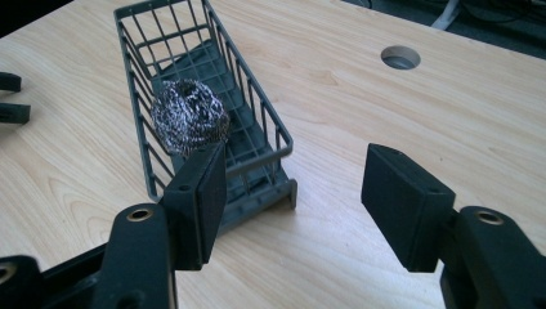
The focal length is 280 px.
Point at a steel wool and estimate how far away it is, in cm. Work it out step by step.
Position in the image: (189, 119)
Endpoints: (153, 127), (220, 100)
Apparent span = √((220 - 153)² + (127 - 100)²) = 72 px
True span ≈ 5.7 cm
Depth = focal length · true span / apparent span = 280 · 5.7 / 72 = 22.2 cm
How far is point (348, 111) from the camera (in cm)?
32.0
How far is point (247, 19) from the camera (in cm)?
43.5
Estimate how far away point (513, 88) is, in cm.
32.5
